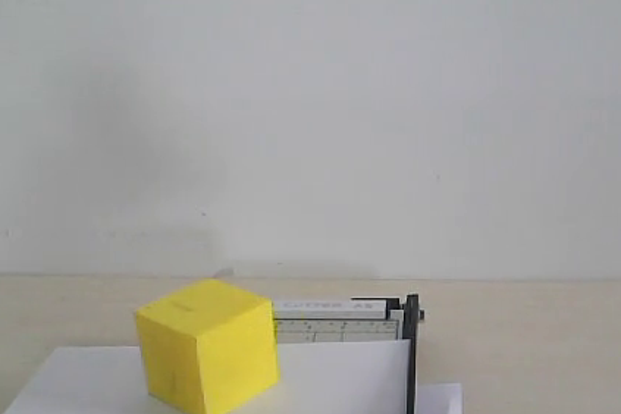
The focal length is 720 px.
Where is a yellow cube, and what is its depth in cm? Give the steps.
Pixel: (206, 333)
Opposite edges: (144, 362), (274, 339)
Size in pixels = sqrt((274 - 144)^2 + (362 - 339)^2) = 132 px
Physical size ≈ 8.2 cm
Depth = focal length * physical size / size in pixels = 720 * 8.2 / 132 = 44.7 cm
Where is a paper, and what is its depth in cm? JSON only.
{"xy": [336, 385], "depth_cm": 46.8}
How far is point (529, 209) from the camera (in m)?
0.652
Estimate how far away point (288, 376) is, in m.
0.481
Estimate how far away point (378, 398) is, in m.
0.451
